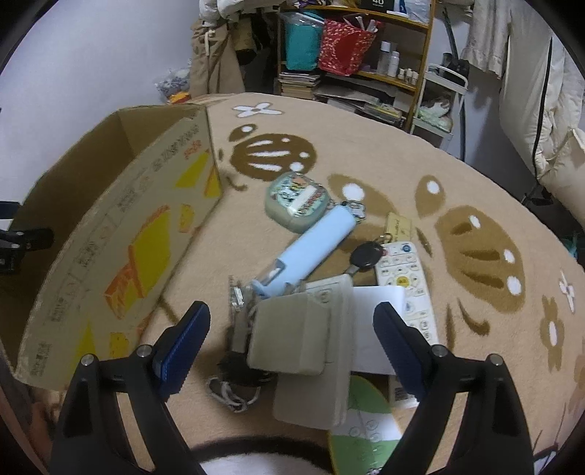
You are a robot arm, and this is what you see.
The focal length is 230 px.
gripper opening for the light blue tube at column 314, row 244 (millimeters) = 27
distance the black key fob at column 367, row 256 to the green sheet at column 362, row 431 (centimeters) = 14.6
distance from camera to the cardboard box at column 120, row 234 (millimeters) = 112
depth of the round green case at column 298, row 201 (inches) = 8.0
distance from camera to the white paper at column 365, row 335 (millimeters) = 133
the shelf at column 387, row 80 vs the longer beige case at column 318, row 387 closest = longer beige case
